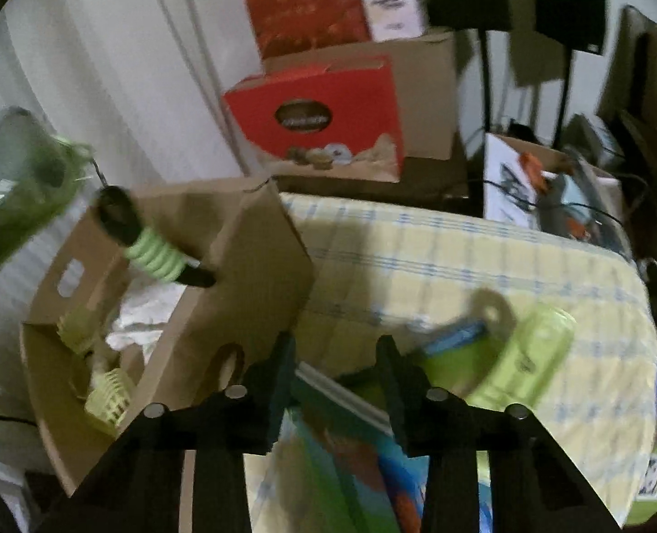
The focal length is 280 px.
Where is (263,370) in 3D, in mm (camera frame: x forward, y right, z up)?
(83, -21, -33)

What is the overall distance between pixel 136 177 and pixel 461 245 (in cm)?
43.7

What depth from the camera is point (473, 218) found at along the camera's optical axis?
0.215 meters

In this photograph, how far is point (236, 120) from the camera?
20.04 inches

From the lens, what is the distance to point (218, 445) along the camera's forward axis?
2.01 inches

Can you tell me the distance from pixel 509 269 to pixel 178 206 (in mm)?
264

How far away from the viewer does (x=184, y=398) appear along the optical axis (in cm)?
11.5

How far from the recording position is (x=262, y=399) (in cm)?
7.0

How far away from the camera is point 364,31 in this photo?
377mm

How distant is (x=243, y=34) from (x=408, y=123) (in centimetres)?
38.9

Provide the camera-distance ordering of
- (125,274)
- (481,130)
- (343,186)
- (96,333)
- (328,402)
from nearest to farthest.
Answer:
1. (328,402)
2. (96,333)
3. (125,274)
4. (343,186)
5. (481,130)

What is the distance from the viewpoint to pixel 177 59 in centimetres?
29.0

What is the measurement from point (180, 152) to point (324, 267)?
1.166 ft

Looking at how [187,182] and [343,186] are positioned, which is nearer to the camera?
[187,182]

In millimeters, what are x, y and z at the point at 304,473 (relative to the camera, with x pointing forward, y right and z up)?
(140, -16, -129)

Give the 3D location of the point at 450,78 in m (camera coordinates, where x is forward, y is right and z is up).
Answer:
(0.400, 0.226, 0.351)

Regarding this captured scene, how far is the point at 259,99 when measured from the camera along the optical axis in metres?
0.450

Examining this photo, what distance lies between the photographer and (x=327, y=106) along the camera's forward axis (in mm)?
425

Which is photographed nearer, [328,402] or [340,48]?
[328,402]

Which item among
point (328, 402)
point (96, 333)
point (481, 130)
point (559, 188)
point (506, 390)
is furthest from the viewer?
point (481, 130)

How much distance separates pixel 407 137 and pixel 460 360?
493 mm

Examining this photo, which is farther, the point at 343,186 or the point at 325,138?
the point at 343,186

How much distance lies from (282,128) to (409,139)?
0.257 metres
